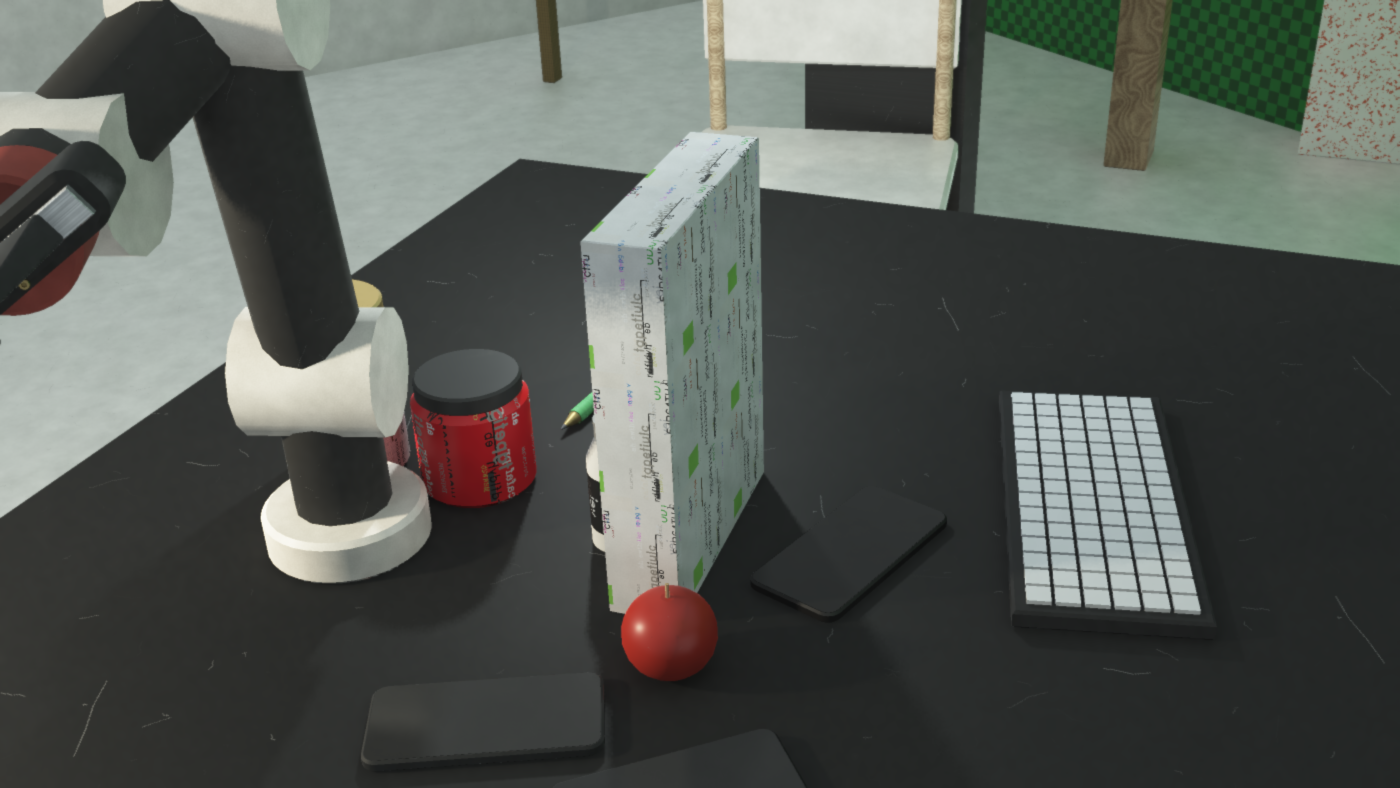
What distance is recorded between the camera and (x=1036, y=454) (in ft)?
3.697

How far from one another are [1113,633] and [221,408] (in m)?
0.766

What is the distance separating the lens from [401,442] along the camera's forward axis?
45.53 inches

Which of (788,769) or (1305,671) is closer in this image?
(788,769)

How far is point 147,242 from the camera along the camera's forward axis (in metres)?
0.826

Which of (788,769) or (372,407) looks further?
(372,407)

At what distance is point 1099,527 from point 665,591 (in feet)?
1.094

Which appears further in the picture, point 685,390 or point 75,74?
point 685,390

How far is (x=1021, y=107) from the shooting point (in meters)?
3.966

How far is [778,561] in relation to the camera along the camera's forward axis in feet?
3.385

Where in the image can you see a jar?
(473, 428)

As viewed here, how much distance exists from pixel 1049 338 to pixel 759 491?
14.27 inches

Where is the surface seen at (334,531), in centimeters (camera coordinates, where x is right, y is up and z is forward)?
(-25.9, -9.7, 103.6)

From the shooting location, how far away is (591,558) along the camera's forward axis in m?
1.057

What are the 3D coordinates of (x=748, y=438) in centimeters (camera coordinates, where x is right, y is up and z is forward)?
(3.6, -3.3, 109.2)

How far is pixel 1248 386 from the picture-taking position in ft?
4.073

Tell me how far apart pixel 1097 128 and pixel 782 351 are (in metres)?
2.732

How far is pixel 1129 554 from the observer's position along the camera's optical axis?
101.0 centimetres
